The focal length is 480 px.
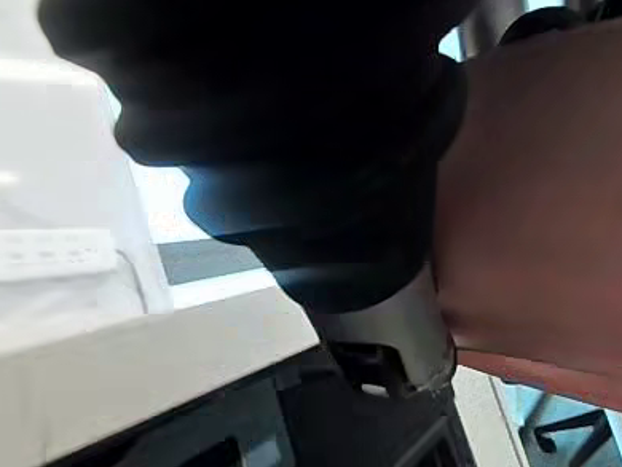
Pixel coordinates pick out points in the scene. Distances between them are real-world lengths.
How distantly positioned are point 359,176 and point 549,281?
0.047 metres

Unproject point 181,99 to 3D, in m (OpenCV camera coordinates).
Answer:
(-0.016, -0.016, 0.058)

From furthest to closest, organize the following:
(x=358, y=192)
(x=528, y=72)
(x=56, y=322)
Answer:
(x=56, y=322)
(x=528, y=72)
(x=358, y=192)

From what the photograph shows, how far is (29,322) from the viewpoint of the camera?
0.176m

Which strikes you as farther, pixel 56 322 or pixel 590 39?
pixel 56 322

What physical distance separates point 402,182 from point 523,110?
36mm

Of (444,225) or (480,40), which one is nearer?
(444,225)

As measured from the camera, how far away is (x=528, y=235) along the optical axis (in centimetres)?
8.8

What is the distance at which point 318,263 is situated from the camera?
74 mm

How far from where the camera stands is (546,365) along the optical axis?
0.364ft

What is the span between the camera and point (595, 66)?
3.24 inches

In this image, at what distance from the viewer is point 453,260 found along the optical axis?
0.314 ft

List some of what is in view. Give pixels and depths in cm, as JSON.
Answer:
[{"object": "plate", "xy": [621, 207], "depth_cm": 8.1}]

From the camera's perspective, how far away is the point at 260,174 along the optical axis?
0.204 ft

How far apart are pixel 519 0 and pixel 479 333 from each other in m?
0.087

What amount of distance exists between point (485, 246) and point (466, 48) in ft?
0.229

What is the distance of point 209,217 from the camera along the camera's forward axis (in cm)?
7.0

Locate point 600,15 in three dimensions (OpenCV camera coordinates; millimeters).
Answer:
(59, -45, 104)
